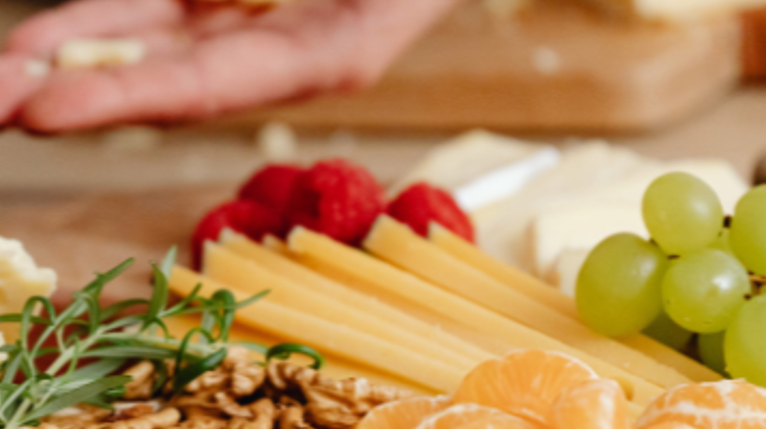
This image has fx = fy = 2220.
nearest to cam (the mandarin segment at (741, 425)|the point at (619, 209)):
The mandarin segment at (741, 425)
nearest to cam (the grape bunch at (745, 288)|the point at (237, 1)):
The grape bunch at (745, 288)
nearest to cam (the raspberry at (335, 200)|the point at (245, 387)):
The point at (245, 387)
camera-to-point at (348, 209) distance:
0.665m
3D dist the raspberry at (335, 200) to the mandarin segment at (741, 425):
0.172m
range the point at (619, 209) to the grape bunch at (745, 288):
0.092m
